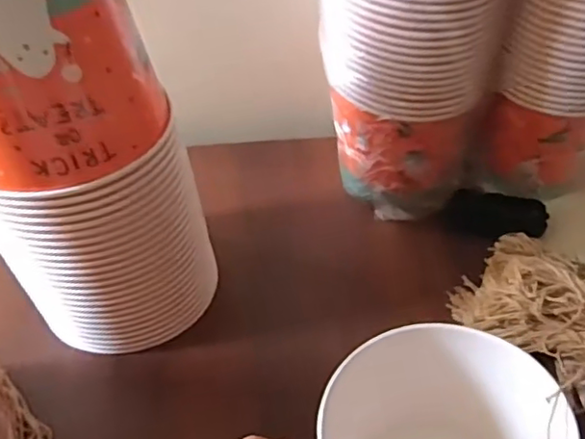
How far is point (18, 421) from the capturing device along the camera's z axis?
521 millimetres

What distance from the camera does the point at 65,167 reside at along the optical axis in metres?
0.44

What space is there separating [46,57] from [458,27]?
320 millimetres

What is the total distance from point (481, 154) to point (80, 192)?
0.44 metres

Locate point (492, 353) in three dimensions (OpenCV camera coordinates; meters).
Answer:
(0.146, 0.097, 0.397)

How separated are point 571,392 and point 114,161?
0.44m

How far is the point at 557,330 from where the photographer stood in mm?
514

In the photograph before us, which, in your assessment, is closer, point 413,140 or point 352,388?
point 352,388

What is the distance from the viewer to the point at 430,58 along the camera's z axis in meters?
0.54

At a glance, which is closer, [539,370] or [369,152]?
[539,370]

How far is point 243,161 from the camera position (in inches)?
29.83

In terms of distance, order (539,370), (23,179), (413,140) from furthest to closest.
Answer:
(413,140)
(23,179)
(539,370)

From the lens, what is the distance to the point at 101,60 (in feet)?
1.37

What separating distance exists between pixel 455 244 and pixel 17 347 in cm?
45.0

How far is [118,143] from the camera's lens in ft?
1.48

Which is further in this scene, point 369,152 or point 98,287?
point 369,152

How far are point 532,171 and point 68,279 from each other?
488 mm

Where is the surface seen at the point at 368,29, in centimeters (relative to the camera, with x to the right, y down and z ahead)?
(7.3, -16.8, 54.8)

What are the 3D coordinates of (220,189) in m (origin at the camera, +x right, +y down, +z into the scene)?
(-0.077, -0.031, 0.726)

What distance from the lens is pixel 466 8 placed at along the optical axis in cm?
51.0

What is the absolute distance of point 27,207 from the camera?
1.503 feet

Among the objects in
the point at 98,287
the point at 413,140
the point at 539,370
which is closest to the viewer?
the point at 539,370

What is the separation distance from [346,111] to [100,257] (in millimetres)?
294
